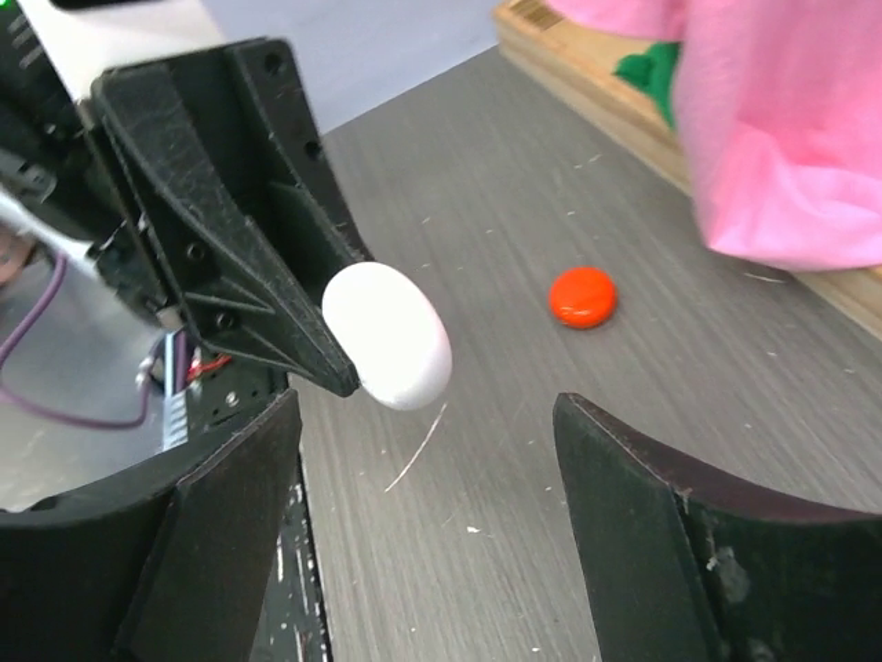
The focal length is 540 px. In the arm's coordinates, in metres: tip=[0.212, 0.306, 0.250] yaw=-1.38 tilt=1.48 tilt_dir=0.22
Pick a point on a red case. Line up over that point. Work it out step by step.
Red case: pixel (583, 295)
Where the gripper would land: (542, 572)
Gap right in the image ≈ 0.055 m
Gap up in the image ≈ 0.183 m
Image right, in the arm's axes = (cos(yaw), sin(yaw)) = (cos(-1.38), sin(-1.38)) = (0.190, -0.982)
Image up, in the arm's axes = (-sin(yaw), cos(yaw)) = (0.982, 0.190)
Move = gap right × image right + gap up × image up = 0.055 × (0.190, -0.982) + 0.183 × (0.982, 0.190) = (0.190, -0.019) m
New position = tip + move = (0.212, 0.306) + (0.190, -0.019) = (0.402, 0.287) m
Distance to move = √(0.190² + (-0.019)²) = 0.191 m
Already lined up (within 0.02 m)? 0.191 ≥ 0.02, so no
